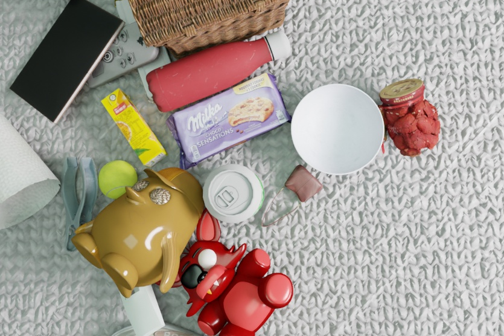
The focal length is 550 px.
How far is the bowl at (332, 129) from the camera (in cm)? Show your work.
Edge pixels: (290, 129), (384, 129)
Real size across the view ≈ 15.2 cm
Size in the image = 384 - 290 = 94 px
Distance = focal length · real size / size in the image = 550 · 15.2 / 94 = 88.9 cm
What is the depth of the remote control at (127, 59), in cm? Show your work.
Edge pixels: (88, 87), (142, 37)
Real size across the view ≈ 12.6 cm
Size in the image = √((142 - 88)² + (87 - 37)²) = 74 px
Distance = focal length · real size / size in the image = 550 · 12.6 / 74 = 93.6 cm
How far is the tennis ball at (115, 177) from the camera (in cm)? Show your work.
Edge pixels: (101, 191), (132, 165)
Real size across the view ≈ 6.8 cm
Size in the image = √((132 - 101)² + (191 - 165)²) = 40 px
Distance = focal length · real size / size in the image = 550 · 6.8 / 40 = 93.5 cm
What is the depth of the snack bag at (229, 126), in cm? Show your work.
Edge pixels: (177, 142), (281, 96)
Real size across the view ≈ 19.2 cm
Size in the image = √((281 - 177)² + (142 - 96)²) = 114 px
Distance = focal length · real size / size in the image = 550 · 19.2 / 114 = 92.6 cm
